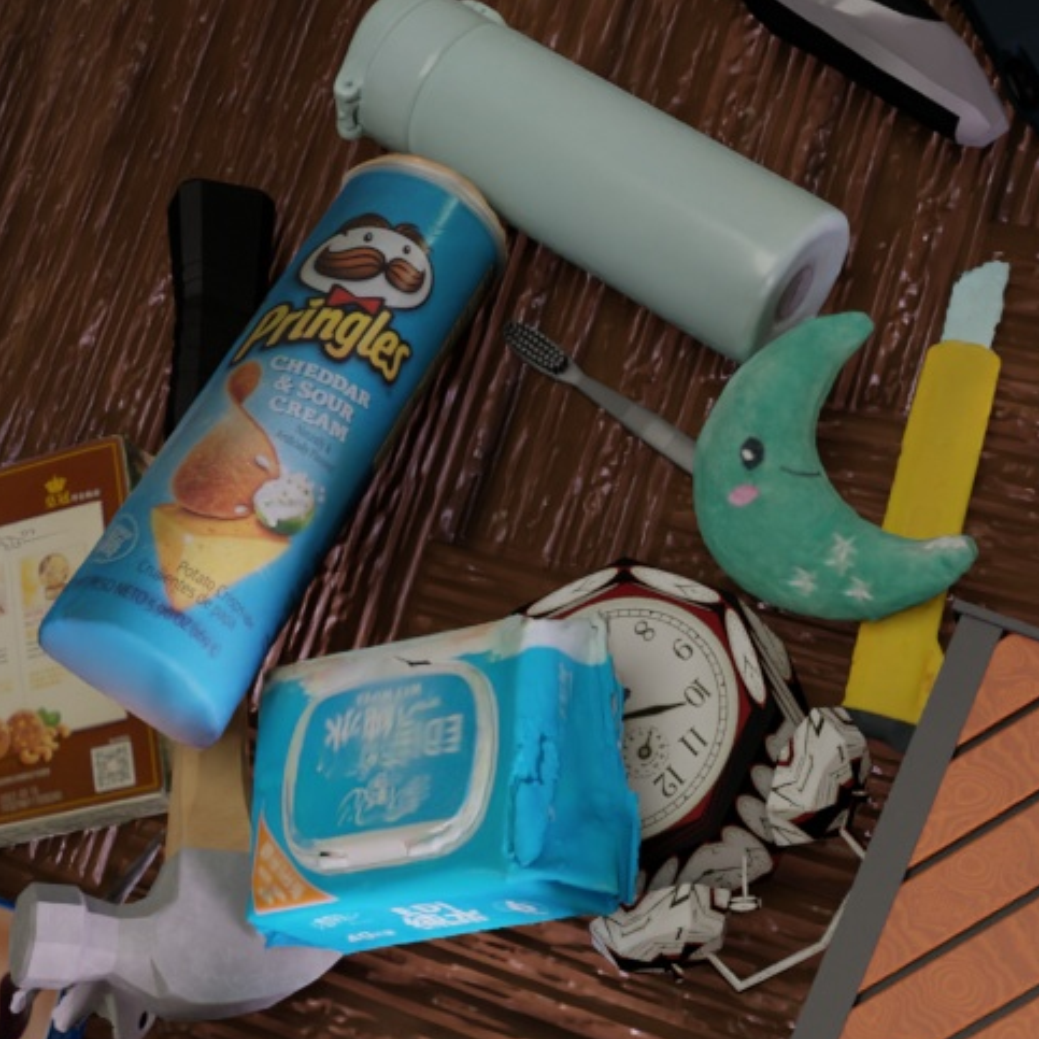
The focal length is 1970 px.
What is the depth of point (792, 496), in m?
0.661
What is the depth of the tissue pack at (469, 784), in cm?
63.5
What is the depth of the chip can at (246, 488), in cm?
70.4
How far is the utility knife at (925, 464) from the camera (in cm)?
68.2
